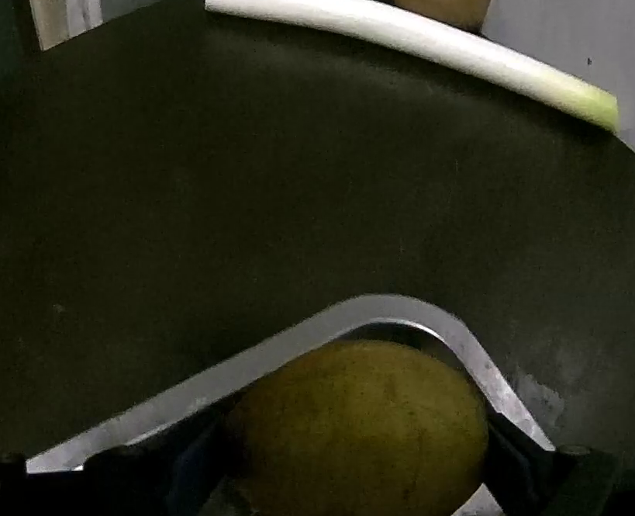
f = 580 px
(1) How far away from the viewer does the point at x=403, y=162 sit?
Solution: 26.4 cm.
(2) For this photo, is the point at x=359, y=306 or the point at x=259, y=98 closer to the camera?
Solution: The point at x=359, y=306.
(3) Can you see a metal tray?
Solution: Yes.
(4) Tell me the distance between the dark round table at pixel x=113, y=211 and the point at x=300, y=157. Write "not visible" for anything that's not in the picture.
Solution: 8.6 cm.
